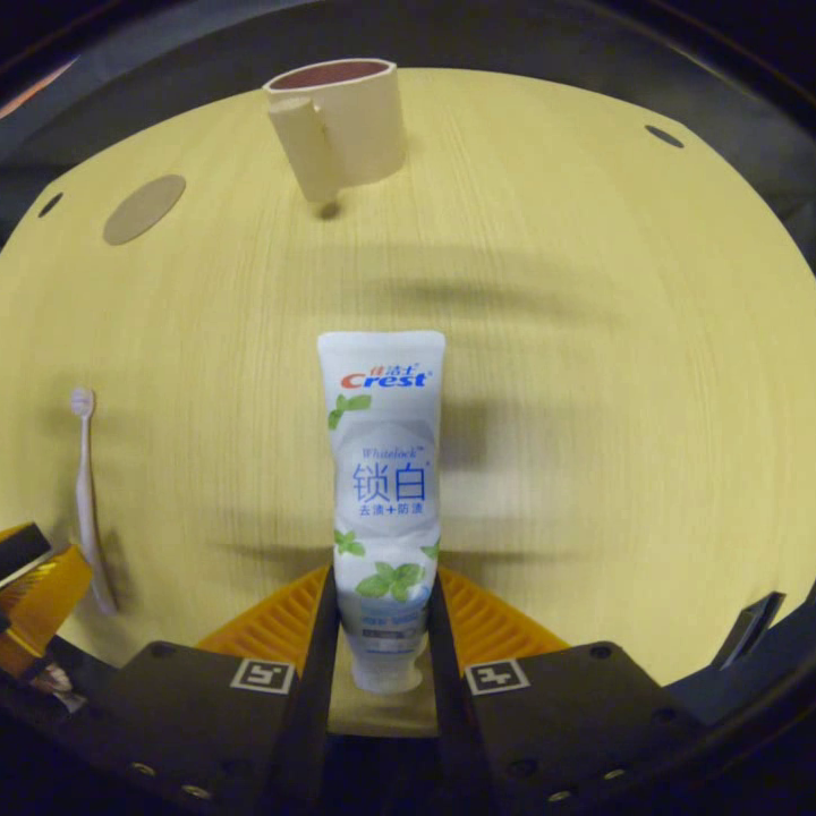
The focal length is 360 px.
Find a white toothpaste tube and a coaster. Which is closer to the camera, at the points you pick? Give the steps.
White toothpaste tube: pixel (384, 487), depth ≈ 11.2 cm
Coaster: pixel (144, 209), depth ≈ 23.0 cm
Comparison: 11.2 < 23.0
Answer: white toothpaste tube
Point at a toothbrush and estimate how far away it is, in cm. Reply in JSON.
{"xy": [85, 502], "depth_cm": 17.3}
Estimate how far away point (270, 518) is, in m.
0.17
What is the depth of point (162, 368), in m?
0.19
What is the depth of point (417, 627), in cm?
10.7
